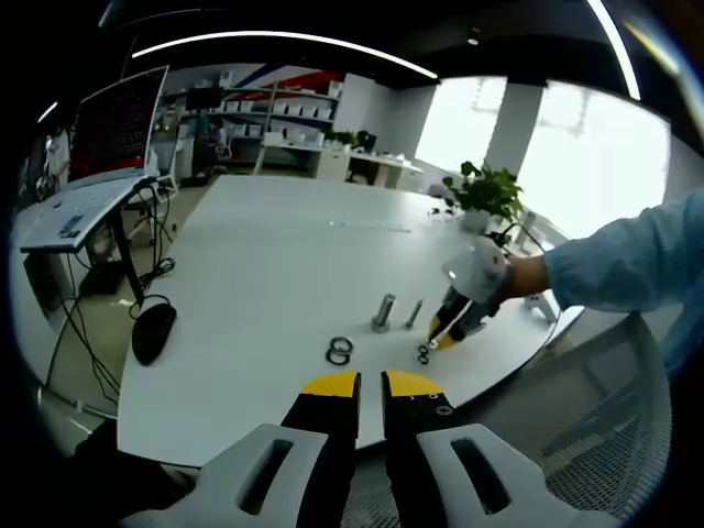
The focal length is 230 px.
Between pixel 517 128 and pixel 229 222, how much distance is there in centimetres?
351.9

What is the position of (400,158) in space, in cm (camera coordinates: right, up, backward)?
(65.7, 199.9, -390.9)

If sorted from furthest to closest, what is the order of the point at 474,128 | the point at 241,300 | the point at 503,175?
the point at 474,128
the point at 503,175
the point at 241,300

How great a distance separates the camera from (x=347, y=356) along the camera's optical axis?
335 mm

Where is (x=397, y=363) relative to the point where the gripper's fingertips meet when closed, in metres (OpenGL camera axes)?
(0.054, -0.100, -0.221)

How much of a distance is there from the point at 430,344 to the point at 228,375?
33.4 centimetres

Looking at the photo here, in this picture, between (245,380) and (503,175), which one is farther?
(503,175)

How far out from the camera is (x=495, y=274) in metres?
0.239

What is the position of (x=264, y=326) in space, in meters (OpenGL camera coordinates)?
(-0.162, -0.093, -0.344)

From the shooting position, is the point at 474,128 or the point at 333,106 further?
the point at 333,106

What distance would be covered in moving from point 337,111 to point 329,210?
5.283 m

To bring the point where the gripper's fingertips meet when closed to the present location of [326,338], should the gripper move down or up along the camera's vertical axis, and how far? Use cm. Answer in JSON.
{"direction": "down", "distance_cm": 6.1}

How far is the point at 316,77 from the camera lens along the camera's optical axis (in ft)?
13.517

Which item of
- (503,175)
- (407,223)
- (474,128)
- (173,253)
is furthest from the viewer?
(474,128)

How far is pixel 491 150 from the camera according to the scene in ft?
9.149

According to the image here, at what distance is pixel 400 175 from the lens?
12.320ft

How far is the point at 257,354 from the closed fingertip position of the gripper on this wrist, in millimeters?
242

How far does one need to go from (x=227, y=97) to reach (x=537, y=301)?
20.520 feet

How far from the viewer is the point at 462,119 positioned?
132.76 inches

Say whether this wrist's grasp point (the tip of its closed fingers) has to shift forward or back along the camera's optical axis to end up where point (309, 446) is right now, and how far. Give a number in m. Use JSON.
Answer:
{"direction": "back", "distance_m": 0.071}

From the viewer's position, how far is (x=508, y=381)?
0.352 m

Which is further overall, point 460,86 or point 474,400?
point 460,86

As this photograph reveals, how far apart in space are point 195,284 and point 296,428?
1.419 ft

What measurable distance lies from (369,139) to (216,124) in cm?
349.4

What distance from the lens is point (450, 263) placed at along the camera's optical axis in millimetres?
287

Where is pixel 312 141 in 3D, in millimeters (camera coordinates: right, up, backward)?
(-771, 1877, -3029)

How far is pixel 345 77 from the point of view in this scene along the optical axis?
429.7cm
